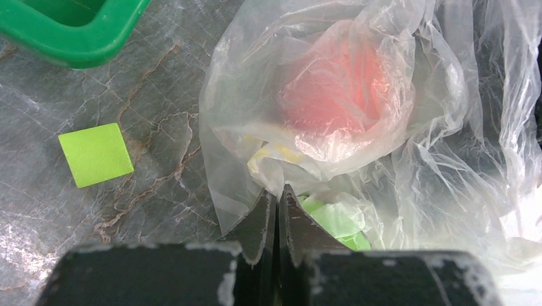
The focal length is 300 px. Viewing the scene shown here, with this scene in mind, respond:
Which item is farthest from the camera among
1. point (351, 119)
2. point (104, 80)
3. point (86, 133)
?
point (351, 119)

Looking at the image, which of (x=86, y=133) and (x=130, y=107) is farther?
(x=130, y=107)

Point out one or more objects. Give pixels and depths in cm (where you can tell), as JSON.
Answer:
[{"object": "green square sticker", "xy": [96, 154], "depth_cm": 13.8}, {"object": "pink peach", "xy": [337, 84], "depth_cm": 18.9}, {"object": "bag", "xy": [426, 126]}]

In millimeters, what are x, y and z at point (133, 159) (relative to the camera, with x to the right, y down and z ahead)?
(-76, 3, 168)

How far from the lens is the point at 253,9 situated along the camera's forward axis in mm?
200

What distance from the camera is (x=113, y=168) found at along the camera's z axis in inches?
5.55

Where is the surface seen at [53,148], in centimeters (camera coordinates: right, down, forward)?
(-10.7, -0.2, 15.0)

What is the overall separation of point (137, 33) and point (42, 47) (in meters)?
0.080

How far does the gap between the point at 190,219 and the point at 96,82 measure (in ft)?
0.301

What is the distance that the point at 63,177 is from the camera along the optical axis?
0.151 metres

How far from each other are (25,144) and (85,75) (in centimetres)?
4.3

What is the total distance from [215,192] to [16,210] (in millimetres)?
96

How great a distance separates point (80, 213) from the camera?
0.505 ft

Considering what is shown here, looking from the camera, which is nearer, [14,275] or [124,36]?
[124,36]

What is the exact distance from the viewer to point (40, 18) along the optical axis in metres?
0.099

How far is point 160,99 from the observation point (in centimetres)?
17.7

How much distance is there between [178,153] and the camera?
18.1cm

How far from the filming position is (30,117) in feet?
0.478
